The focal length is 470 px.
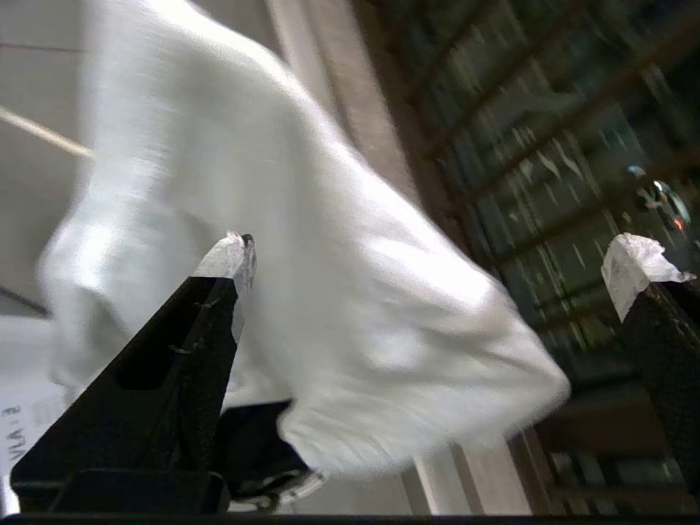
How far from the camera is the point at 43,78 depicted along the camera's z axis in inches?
41.53

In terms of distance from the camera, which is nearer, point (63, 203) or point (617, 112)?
point (617, 112)

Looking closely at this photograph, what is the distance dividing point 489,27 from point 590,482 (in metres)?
0.776

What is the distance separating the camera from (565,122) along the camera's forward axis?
636 millimetres

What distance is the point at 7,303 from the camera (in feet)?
2.092

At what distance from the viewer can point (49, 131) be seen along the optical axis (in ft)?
3.330

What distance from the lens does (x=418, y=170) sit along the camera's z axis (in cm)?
92.9

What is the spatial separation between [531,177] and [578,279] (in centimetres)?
17.8

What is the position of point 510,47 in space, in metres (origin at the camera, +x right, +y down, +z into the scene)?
(0.254, -0.341, 0.723)

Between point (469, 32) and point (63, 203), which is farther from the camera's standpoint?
point (63, 203)

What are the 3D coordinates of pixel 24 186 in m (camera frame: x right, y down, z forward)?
(-0.618, -0.145, 0.955)

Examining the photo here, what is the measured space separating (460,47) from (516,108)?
175 millimetres

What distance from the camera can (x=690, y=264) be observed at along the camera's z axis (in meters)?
0.539

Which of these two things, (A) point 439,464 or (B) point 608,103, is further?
(A) point 439,464

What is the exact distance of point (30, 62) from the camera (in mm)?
1058

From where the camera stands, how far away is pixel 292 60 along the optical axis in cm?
121.0

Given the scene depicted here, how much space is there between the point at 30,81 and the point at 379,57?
729mm
